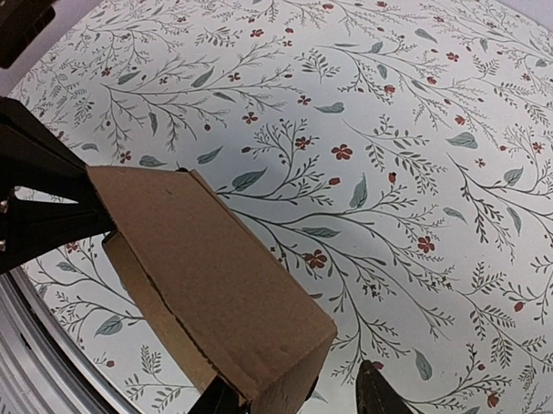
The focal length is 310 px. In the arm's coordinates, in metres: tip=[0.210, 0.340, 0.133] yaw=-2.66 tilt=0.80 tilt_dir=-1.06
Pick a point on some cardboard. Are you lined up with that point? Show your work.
Cardboard: pixel (231, 316)
Going straight down, the gripper lands at: (296, 376)
Gap right in the picture: about -0.020 m
Gap up in the picture: about 0.020 m
Picture right, in the arm's axes = (cos(yaw), sin(yaw)) = (cos(-2.66), sin(-2.66)) = (-0.886, -0.463)
Picture up, in the arm's axes = (-sin(yaw), cos(yaw)) = (0.463, -0.886)
Move = gap right * picture right + gap up * picture up = -0.020 * (-0.886, -0.463) + 0.020 * (0.463, -0.886) = (0.027, -0.008) m
Goal = tip + move = (0.210, 0.340) + (0.027, -0.008) = (0.237, 0.332) m
Length of the move = sqrt(0.027^2 + (-0.008)^2) = 0.028 m
Lined up (within 0.02 m)? 0.028 >= 0.02, so no
